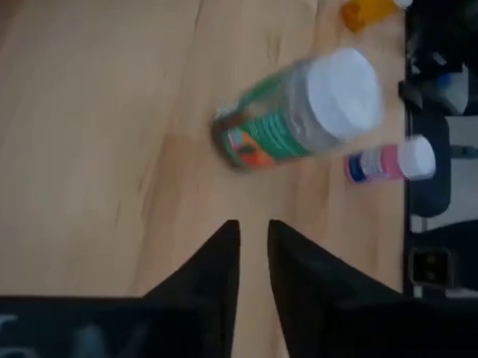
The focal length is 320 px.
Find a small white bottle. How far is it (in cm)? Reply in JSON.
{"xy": [390, 162], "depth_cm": 31.3}
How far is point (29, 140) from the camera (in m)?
0.18
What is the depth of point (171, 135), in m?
0.24
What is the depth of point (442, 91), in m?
0.66
